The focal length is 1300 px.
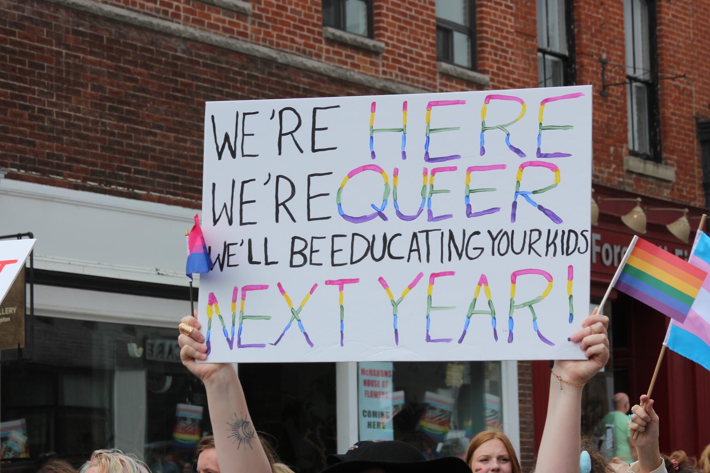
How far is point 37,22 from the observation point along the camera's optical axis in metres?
9.96

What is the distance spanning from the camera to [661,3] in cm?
1654

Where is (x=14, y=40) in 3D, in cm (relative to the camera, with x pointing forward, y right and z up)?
(979, -257, 148)

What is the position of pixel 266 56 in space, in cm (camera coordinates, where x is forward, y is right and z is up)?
(1169, -80, 163)

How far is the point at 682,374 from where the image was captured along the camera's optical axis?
16.2m

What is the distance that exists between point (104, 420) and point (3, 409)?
952 mm

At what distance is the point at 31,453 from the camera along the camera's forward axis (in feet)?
32.2

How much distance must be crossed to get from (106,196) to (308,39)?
9.19 feet

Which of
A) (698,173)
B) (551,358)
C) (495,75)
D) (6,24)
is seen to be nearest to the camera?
(551,358)

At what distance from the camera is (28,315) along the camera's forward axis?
975cm

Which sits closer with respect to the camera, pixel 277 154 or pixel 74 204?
pixel 277 154

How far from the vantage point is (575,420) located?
3718 millimetres

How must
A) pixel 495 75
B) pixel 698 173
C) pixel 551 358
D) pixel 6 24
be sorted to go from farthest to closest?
pixel 698 173 > pixel 495 75 > pixel 6 24 > pixel 551 358

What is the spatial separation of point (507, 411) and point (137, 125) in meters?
5.37

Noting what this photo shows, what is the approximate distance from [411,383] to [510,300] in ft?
29.4

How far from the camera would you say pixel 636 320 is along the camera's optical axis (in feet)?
53.9

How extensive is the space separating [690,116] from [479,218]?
13357 millimetres

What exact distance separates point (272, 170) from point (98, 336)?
251 inches

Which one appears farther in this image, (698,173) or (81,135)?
(698,173)

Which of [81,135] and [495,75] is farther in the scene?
[495,75]

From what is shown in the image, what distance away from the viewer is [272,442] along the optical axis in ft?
39.5

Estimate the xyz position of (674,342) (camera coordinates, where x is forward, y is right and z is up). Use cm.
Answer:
(559, 138, -46)

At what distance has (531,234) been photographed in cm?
408
